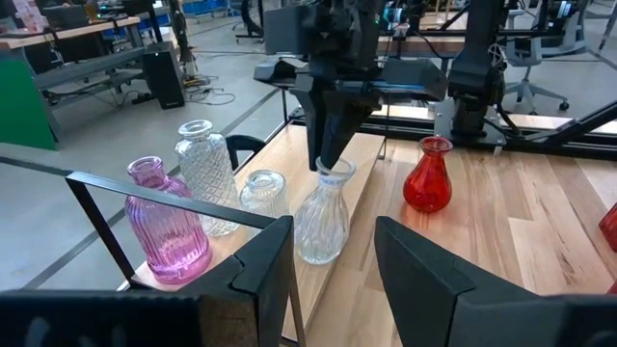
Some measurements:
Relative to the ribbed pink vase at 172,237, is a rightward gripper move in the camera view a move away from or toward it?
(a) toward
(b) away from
(b)

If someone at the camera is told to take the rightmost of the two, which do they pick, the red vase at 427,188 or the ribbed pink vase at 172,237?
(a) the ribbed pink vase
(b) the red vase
(b)

